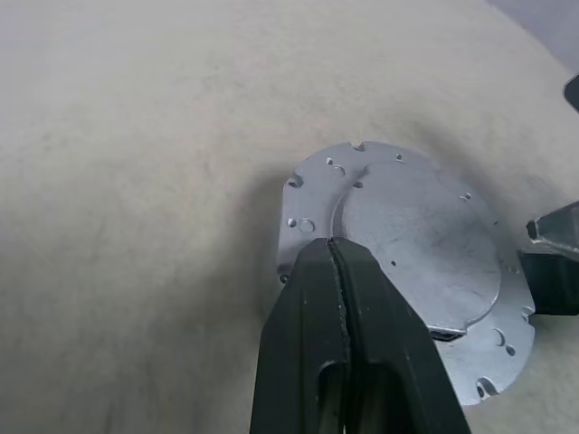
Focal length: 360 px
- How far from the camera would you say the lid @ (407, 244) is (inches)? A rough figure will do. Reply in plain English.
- The lid @ (407, 244) has a depth from the camera of 5 inches.
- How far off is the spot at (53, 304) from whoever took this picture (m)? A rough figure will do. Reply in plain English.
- The depth of the spot at (53, 304) is 0.10 meters.
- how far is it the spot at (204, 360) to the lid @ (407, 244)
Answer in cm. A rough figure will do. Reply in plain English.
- The distance from the spot at (204, 360) to the lid @ (407, 244) is 7 centimeters.
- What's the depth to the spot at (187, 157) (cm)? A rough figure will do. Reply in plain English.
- The depth of the spot at (187, 157) is 14 centimeters.
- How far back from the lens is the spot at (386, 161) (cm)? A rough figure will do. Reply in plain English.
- The spot at (386, 161) sits 14 centimeters from the camera.
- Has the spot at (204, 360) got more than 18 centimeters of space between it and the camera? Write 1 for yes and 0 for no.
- 0
